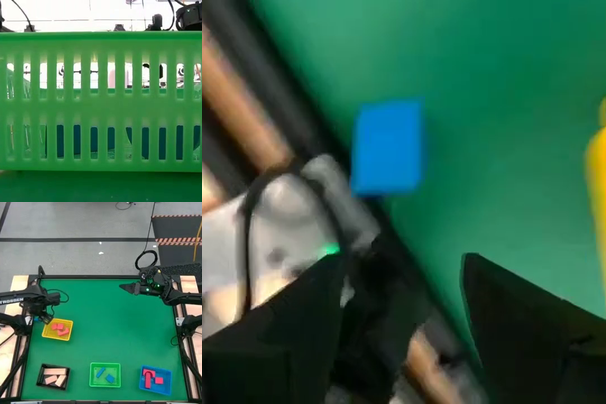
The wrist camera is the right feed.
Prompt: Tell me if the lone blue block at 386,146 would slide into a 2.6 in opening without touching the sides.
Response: yes

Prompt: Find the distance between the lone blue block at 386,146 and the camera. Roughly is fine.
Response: approximately 15 cm

